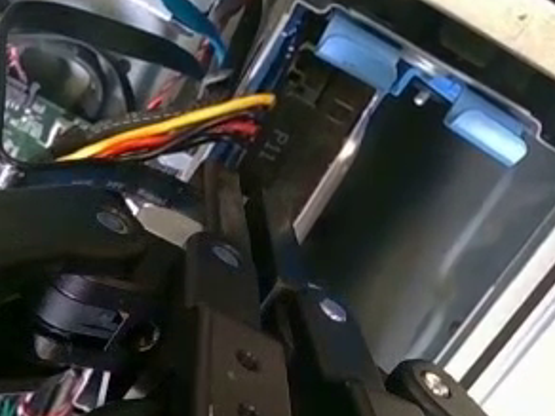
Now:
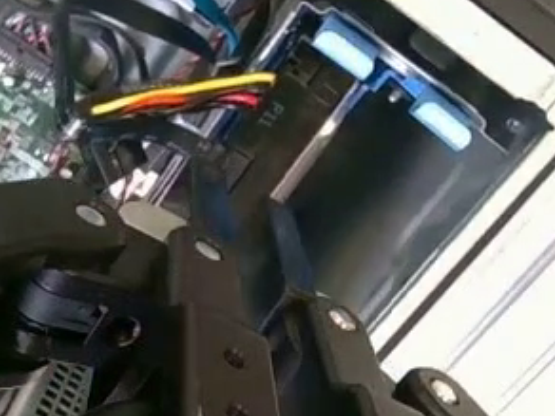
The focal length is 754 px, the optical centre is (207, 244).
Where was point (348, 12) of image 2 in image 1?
[357, 8]
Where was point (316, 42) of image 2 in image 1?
[321, 51]
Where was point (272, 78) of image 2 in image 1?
[271, 100]
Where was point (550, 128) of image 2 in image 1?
out of view
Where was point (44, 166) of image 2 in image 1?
hidden
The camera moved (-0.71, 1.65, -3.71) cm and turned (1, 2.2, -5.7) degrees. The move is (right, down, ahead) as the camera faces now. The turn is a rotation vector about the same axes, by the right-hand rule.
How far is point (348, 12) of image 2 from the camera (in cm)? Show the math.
Same point in image 1: (357, 8)
Lens distortion: small
With the camera's turn undone = (357, 8) rotated by (-1, -2.2, 5.7) degrees = (348, 38)
Shift in y = 38 - 12 = 26 px
Pixels from centre = 38 - 244 = -206 px
Depth = (focal length · move down - pixels from centre · move ahead) / shift = (754 · 1.65 - (-206) · (-3.71)) / 26 = (1244.1 - 764.26) / 26 = 479.84 / 26 = 18.5 cm
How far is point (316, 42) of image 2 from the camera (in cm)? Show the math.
Same point in image 1: (321, 51)
Lens distortion: small
With the camera's turn undone = (321, 51) rotated by (-1, -2.2, 5.7) degrees = (309, 77)
Shift in y = 77 - 42 = 35 px
Pixels from centre = 77 - 244 = -167 px
Depth = (focal length · move down - pixels from centre · move ahead) / shift = (754 · 1.65 - (-167) · (-3.71)) / 35 = (1244.1 - 619.57) / 35 = 624.53 / 35 = 17.8 cm
